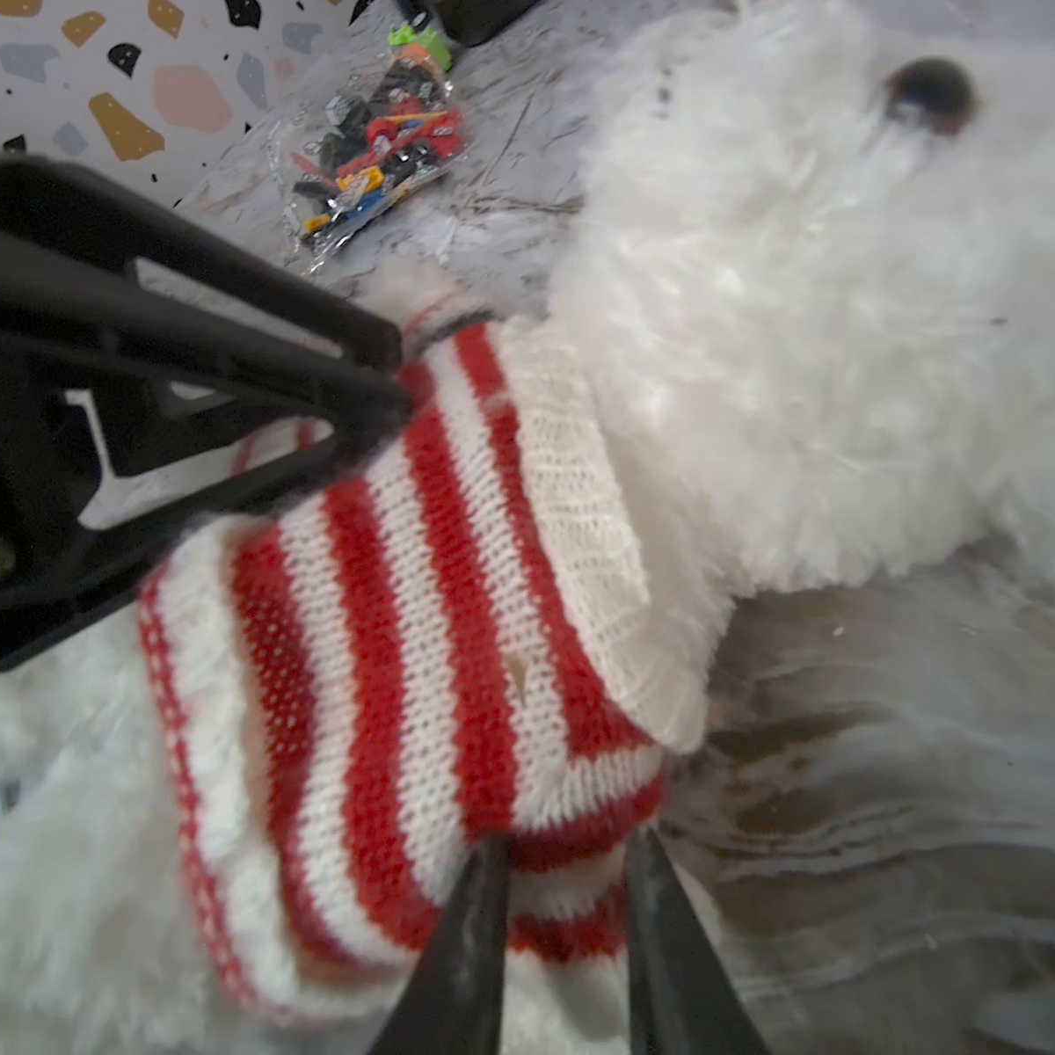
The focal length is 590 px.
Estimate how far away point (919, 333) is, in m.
0.10
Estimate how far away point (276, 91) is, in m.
0.59
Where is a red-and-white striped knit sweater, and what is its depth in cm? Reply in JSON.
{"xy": [394, 716], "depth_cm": 10.0}
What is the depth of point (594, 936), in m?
0.10
